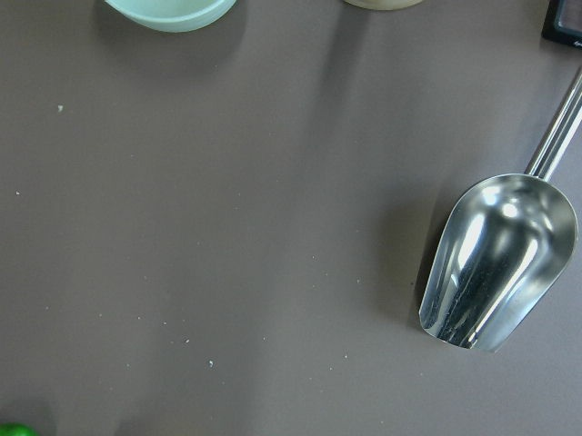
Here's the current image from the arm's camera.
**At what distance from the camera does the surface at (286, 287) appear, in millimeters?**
It's roughly 356 mm from the lens.

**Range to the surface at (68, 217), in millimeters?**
Roughly 360 mm.

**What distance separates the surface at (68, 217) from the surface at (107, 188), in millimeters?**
It comes to 42 mm.

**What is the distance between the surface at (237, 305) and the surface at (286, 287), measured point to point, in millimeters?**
It comes to 44 mm.

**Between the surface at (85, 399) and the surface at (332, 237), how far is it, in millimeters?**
About 248 mm apart.

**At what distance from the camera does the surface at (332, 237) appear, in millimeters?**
Close to 358 mm.

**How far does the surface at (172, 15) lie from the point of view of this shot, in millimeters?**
Roughly 360 mm.

